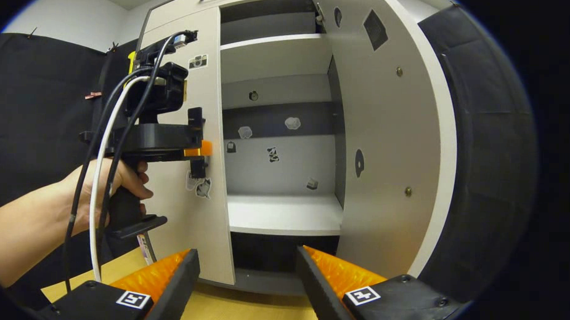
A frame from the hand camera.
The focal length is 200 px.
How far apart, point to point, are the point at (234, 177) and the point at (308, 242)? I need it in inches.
14.3 inches.
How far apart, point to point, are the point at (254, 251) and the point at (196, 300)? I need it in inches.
10.5 inches.
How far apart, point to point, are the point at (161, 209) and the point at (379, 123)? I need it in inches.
18.0 inches.
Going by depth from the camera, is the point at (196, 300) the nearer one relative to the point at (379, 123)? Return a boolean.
False
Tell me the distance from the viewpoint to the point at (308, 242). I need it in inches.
24.2 inches.
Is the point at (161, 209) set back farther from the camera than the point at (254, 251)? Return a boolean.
False
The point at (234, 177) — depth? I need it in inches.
26.2 inches.
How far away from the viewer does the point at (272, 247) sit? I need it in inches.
23.6 inches.
